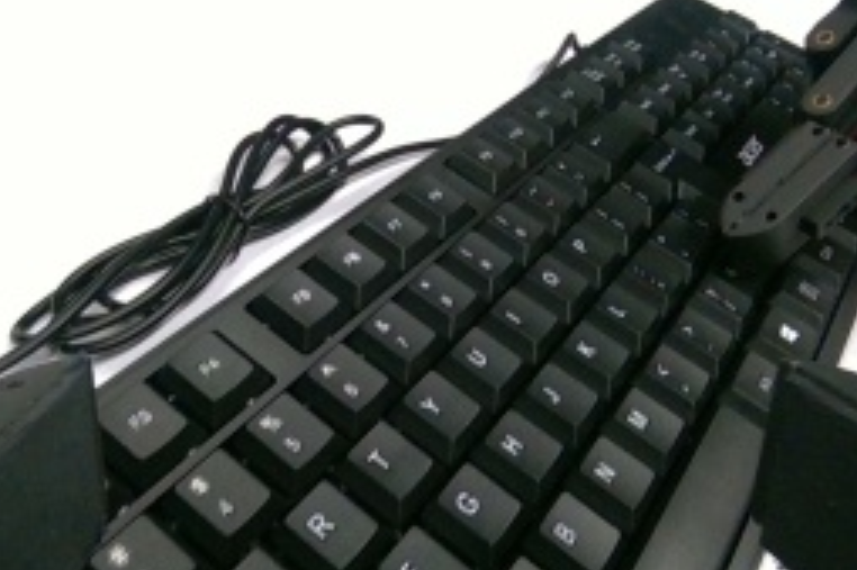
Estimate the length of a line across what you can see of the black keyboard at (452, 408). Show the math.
Actual size ≈ 12.8 cm
Edge pixels: (210, 314), (748, 524)
Size in the image = √((748 - 210)² + (524 - 314)²) = 578 px
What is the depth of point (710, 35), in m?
0.314
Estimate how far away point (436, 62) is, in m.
0.294
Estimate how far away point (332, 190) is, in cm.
22.9
